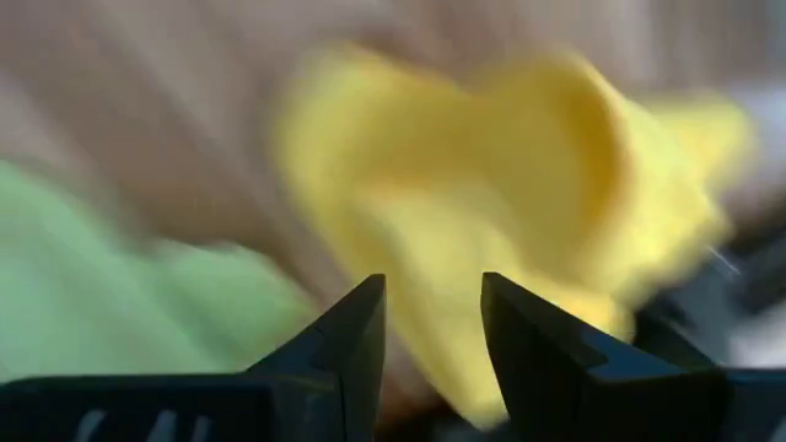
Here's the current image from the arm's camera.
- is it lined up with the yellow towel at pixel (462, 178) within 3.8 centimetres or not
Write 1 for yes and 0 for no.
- 1
